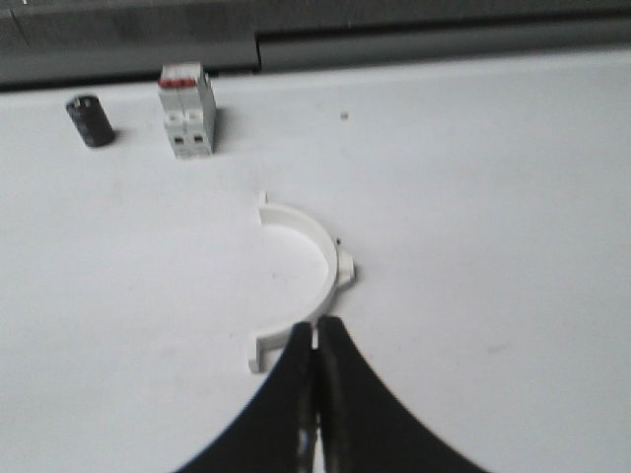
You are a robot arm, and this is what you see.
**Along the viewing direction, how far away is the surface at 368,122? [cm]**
48.1 centimetres

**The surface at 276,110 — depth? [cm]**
50.2 centimetres

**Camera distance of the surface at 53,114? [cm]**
51.6 centimetres

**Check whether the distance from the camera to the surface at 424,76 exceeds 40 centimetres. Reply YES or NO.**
YES

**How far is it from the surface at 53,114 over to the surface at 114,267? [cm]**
23.5 centimetres

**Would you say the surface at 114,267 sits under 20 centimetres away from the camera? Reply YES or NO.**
NO

